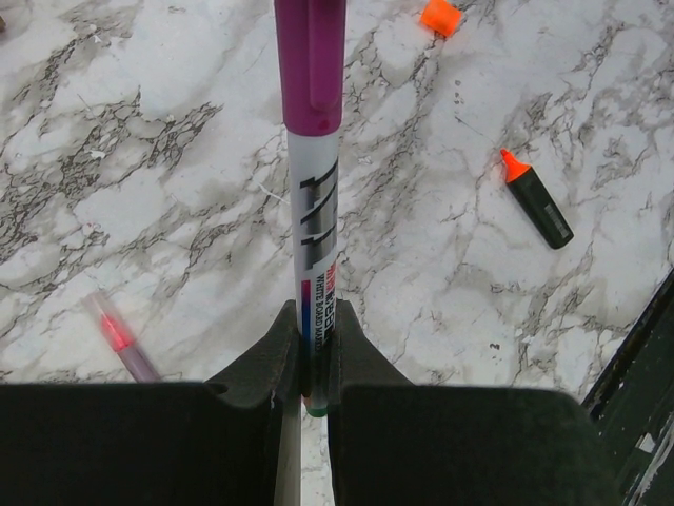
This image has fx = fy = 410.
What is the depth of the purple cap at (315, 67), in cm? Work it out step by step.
Actual span ≈ 1.1 cm
Edge pixels: (280, 67), (342, 67)
Span in pixels = 342 − 280 = 62 px
Distance from the camera = focal length × actual span / span in pixels = 410 × 1.1 / 62 = 7.3 cm
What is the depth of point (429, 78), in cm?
35.9
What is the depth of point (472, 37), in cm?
37.9
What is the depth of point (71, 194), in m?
0.270
